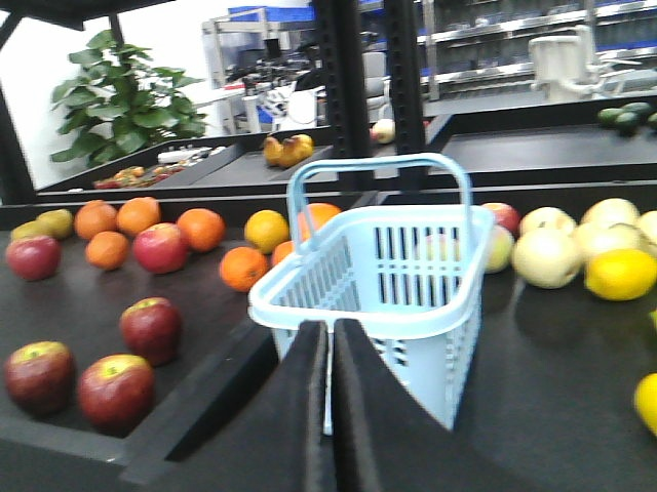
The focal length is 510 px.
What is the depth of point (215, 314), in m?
0.784
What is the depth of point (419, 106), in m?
0.984
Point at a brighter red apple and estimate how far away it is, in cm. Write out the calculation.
Position in the image: (160, 245)
Endpoints: (136, 257), (185, 241)
Apparent size = √((185 - 136)² + (257 - 241)²) = 52 px
Real size ≈ 9.2 cm
Distance = focal length · real size / apparent size = 510 · 9.2 / 52 = 90.2 cm
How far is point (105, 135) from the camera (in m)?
3.093
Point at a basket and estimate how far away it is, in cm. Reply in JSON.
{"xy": [397, 269], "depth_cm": 66.5}
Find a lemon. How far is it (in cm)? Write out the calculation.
Position in the image: (619, 274)
Endpoints: (620, 249), (620, 300)
Apparent size = 300 - 249 = 51 px
Real size ≈ 6.4 cm
Distance = focal length · real size / apparent size = 510 · 6.4 / 51 = 64.0 cm
